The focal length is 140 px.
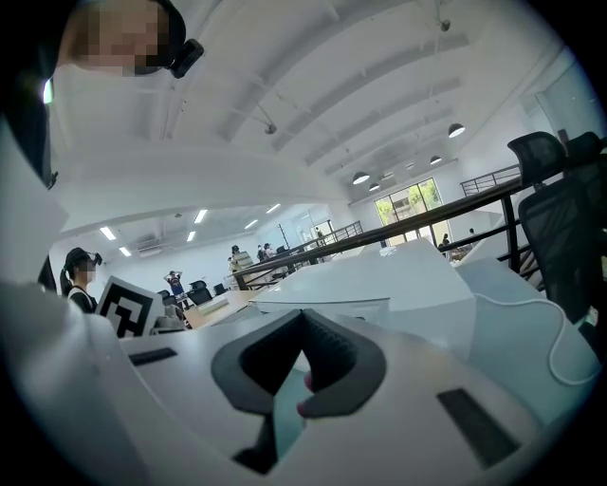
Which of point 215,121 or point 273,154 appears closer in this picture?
point 215,121

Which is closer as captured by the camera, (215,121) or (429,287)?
(429,287)

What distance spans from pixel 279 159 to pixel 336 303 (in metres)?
4.500

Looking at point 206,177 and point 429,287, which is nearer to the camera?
point 429,287

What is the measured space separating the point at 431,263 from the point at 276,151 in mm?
4432

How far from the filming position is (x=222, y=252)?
4.842 meters

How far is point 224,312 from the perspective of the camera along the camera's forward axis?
3.857ft

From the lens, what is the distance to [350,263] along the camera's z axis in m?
0.390

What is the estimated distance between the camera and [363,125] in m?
3.384

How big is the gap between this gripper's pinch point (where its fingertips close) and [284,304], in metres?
0.204

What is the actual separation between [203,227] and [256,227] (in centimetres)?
190.0

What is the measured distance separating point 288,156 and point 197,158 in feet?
9.079

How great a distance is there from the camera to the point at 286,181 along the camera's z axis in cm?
387.8

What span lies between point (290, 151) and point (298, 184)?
1.055 meters

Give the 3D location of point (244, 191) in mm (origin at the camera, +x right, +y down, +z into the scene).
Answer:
(-1233, -993, 2757)

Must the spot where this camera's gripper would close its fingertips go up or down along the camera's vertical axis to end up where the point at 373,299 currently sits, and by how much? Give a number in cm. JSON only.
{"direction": "down", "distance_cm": 3.2}

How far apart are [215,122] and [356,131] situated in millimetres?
3719

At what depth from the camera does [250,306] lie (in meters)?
0.354

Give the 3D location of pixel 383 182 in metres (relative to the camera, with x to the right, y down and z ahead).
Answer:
(3.399, -2.416, 5.436)

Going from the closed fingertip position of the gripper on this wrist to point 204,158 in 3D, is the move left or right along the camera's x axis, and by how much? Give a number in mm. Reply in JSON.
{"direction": "left", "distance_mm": 1895}

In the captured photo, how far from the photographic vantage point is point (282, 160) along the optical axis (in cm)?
399.0

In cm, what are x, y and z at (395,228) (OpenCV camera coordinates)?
(53.4, -6.4, 74.9)

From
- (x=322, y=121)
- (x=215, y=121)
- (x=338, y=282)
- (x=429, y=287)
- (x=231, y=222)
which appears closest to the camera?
(x=429, y=287)

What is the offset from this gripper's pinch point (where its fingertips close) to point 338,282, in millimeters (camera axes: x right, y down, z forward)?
(78, 37, 182)

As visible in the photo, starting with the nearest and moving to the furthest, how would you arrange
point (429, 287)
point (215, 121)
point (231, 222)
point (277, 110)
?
point (429, 287)
point (215, 121)
point (277, 110)
point (231, 222)

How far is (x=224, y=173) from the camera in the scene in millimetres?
2479

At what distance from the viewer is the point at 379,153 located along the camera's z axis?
190.49 inches
